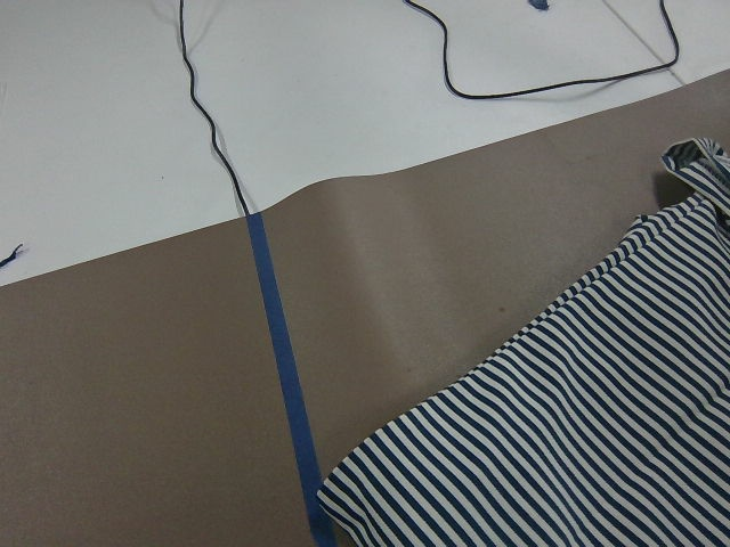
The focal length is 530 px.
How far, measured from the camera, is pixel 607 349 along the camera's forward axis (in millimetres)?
252

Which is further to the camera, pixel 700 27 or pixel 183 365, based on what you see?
pixel 700 27

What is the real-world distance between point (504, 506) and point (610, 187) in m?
0.205

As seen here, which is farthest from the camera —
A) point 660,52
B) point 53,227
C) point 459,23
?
point 459,23

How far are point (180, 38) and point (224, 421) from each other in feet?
1.741

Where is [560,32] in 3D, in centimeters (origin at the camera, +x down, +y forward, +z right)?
(-26.1, 56.6, 20.8)

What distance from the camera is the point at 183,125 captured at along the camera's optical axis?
0.553 metres

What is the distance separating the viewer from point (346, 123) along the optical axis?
53.0cm

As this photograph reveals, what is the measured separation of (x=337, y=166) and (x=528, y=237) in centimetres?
24.0

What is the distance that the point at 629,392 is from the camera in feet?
0.792

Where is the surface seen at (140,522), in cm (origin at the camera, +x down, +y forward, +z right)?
(11.7, 25.2, -10.7)

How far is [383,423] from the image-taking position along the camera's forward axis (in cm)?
26.3

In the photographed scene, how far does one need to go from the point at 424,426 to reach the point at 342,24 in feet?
1.722

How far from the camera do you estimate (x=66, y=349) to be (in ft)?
1.001

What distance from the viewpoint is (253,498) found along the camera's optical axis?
252 mm

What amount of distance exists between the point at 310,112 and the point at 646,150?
32.5 centimetres

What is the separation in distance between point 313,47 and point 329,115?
0.376ft

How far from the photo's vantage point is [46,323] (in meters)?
0.316

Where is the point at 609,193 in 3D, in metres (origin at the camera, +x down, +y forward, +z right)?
(-0.051, 0.320, 0.147)

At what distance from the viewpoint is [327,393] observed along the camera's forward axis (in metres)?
0.274

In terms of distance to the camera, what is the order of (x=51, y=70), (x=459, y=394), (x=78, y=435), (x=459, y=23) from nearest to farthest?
1. (x=459, y=394)
2. (x=78, y=435)
3. (x=459, y=23)
4. (x=51, y=70)

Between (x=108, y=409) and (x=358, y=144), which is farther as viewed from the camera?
(x=358, y=144)

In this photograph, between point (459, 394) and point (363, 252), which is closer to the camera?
point (459, 394)
